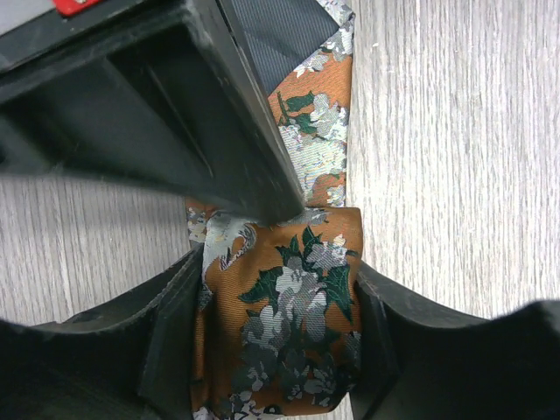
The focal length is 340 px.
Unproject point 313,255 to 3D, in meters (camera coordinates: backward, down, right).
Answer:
(-0.104, 0.013, 0.010)

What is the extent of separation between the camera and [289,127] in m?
0.12

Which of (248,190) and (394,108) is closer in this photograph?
(248,190)

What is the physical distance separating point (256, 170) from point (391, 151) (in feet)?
0.27

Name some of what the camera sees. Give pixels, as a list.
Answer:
- orange floral tie (297, 351)

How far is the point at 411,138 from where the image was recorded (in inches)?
5.92

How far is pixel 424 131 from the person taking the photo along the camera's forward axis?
150mm

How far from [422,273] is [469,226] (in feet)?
0.10

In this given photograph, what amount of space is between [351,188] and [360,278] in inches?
2.26

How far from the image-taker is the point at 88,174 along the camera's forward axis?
92 millimetres

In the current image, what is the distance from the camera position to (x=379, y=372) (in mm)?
83

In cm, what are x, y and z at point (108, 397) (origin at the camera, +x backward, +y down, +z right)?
(-6.1, 3.3, -3.1)

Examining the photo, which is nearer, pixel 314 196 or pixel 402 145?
pixel 314 196

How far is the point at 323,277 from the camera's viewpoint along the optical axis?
0.10 m

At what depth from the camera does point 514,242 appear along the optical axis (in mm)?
153

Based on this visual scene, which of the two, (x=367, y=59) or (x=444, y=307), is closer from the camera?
(x=444, y=307)

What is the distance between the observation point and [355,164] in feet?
0.50

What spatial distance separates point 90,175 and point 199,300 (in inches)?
2.00
